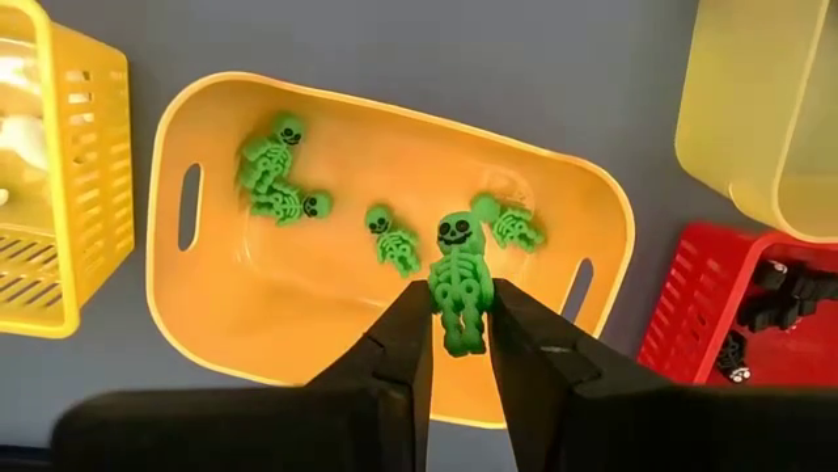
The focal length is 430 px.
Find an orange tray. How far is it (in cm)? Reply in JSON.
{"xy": [224, 308], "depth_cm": 17.0}
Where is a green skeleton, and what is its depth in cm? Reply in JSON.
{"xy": [457, 283], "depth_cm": 9.7}
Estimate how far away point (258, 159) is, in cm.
17.1
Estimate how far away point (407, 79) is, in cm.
17.6
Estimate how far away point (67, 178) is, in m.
0.14
